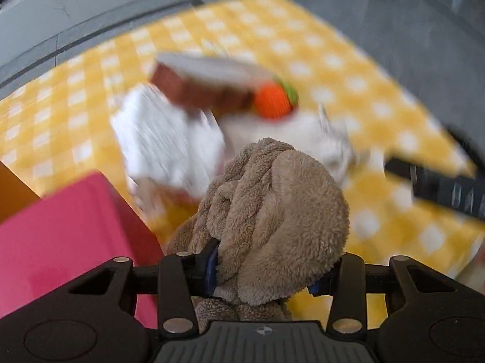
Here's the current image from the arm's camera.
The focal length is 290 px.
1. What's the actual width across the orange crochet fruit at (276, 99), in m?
0.047m
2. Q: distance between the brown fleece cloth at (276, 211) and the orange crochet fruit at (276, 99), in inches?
8.4in
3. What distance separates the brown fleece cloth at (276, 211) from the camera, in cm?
10.7cm
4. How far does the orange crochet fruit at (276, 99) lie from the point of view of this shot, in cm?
30.0cm
